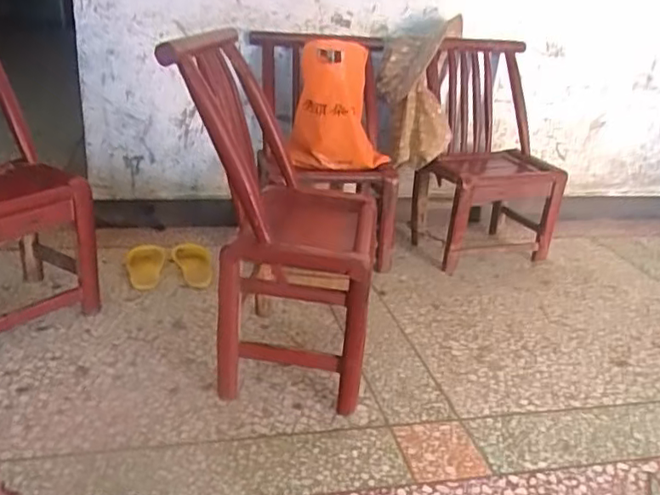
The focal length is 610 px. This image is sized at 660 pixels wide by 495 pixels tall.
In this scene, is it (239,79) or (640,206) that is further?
(640,206)

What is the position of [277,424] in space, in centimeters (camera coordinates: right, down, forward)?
(-9.8, 33.1, 113.8)

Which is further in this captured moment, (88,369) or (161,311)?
(161,311)

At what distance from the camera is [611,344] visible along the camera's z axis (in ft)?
4.929

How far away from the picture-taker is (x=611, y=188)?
2.333m

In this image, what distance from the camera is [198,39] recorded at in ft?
3.500

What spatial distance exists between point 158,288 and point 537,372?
0.961 metres

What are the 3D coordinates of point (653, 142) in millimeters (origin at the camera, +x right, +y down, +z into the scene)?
(1143, -371, 2181)

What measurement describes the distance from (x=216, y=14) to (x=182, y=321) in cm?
90.4

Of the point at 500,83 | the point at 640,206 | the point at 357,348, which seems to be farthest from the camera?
the point at 640,206

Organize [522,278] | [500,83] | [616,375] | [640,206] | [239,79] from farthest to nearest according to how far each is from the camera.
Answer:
[640,206] → [500,83] → [522,278] → [616,375] → [239,79]

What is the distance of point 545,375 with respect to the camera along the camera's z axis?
1.357 metres

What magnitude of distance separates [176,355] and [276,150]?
502 mm

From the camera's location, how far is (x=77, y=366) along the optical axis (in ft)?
4.068

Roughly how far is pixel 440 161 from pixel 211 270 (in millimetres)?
749

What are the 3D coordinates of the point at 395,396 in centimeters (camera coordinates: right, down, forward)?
(13.2, 30.3, 124.2)

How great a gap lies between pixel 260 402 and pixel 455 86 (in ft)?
4.786

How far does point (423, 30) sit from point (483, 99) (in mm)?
353

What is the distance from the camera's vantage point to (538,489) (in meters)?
1.043

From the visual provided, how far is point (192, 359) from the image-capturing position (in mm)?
1308

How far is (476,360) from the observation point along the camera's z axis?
4.593 feet

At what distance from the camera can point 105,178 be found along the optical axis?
180.8cm
